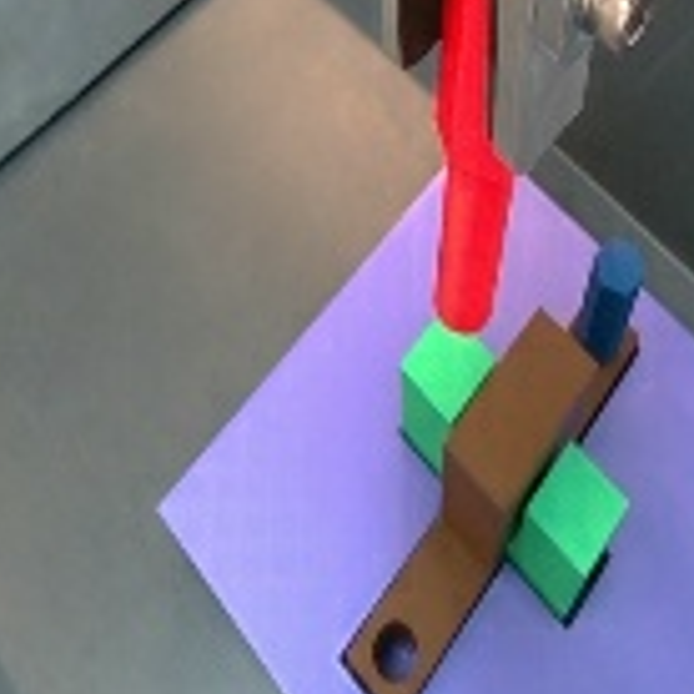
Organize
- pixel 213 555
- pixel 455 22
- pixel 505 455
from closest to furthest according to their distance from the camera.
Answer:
pixel 455 22
pixel 505 455
pixel 213 555

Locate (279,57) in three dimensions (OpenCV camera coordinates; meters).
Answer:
(-0.047, -0.150, 0.537)

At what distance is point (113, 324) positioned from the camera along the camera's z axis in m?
0.48

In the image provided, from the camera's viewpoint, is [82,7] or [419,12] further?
[82,7]

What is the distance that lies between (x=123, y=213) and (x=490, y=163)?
1.266 ft

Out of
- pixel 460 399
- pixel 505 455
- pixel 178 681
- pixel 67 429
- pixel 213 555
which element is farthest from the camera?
pixel 67 429

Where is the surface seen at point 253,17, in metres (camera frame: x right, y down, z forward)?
(-0.066, -0.175, 0.551)

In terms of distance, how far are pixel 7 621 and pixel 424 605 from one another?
0.718 ft

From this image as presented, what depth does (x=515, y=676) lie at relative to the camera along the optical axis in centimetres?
34.5

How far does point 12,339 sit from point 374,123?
0.24m

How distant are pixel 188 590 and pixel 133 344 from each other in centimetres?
11.5

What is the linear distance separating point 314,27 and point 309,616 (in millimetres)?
315

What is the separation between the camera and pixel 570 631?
34.8 cm

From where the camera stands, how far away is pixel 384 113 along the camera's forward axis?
20.30 inches

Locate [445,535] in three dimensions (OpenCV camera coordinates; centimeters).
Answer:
(4.5, 6.3, 35.8)

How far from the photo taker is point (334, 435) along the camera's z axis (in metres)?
0.39

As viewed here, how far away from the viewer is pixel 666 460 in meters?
0.37

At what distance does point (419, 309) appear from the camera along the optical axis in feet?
1.33

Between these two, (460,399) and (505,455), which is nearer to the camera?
(505,455)

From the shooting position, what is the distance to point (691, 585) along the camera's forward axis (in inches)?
13.73

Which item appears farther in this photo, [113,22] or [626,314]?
[113,22]

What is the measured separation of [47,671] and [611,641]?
0.893ft

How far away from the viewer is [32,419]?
0.46m
